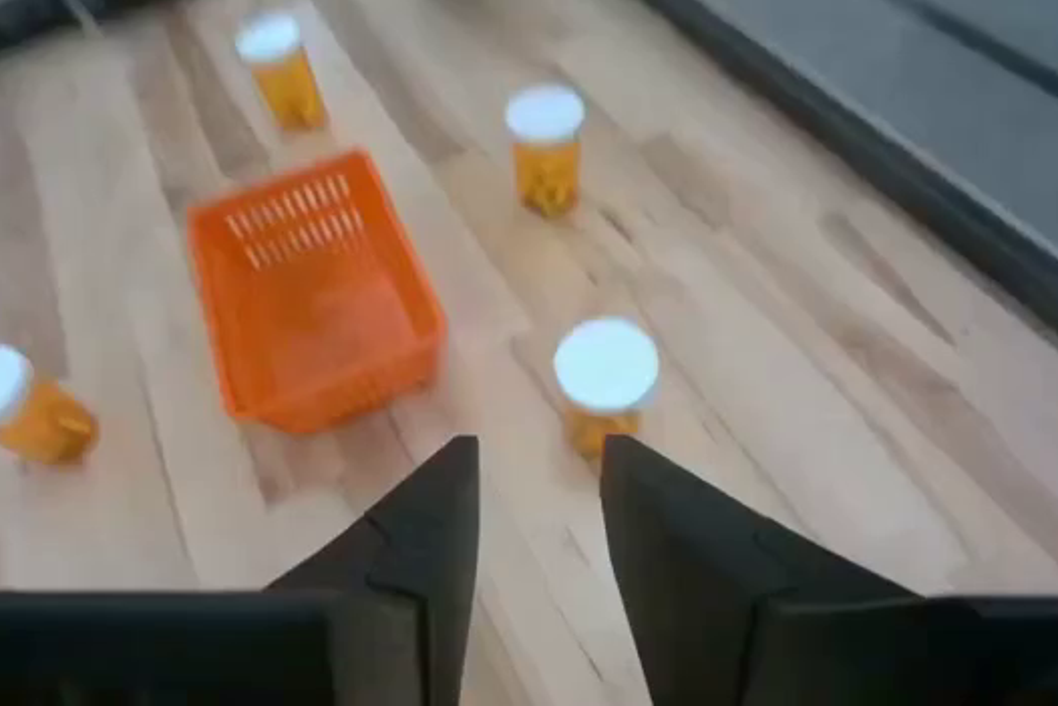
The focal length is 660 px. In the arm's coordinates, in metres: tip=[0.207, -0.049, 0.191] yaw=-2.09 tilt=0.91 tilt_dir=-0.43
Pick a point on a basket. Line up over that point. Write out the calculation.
Basket: pixel (322, 310)
Where the gripper would land: (554, 636)
Error right in the image ≈ -0.131 m
Error up in the image ≈ 0.185 m
Image right, in the arm's axes = (cos(yaw), sin(yaw)) = (cos(-2.09), sin(-2.09)) = (-0.496, -0.868)
Image up, in the arm's axes = (-sin(yaw), cos(yaw)) = (0.868, -0.496)
Move = error right * image right + error up * image up = -0.131 * (-0.496, -0.868) + 0.185 * (0.868, -0.496) = (0.226, 0.022) m
Target = tip + move = (0.207, -0.049) + (0.226, 0.022) = (0.433, -0.027) m
Distance to move = sqrt(0.226^2 + 0.022^2) = 0.227 m
Lined up already (within 0.02 m)? 0.227 >= 0.02, so no
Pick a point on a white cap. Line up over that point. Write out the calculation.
White cap: pixel (608, 357)
Where the gripper would land: (554, 636)
Error right in the image ≈ 0.030 m
Error up in the image ≈ 0.103 m
Image right, in the arm's axes = (cos(yaw), sin(yaw)) = (cos(-2.09), sin(-2.09)) = (-0.496, -0.868)
Image up, in the arm's axes = (-sin(yaw), cos(yaw)) = (0.868, -0.496)
Move = error right * image right + error up * image up = 0.030 * (-0.496, -0.868) + 0.103 * (0.868, -0.496) = (0.075, -0.077) m
Target = tip + move = (0.207, -0.049) + (0.075, -0.077) = (0.282, -0.126) m
Distance to move = sqrt(0.075^2 + (-0.077)^2) = 0.107 m
Lined up already (within 0.02 m)? 0.107 >= 0.02, so no
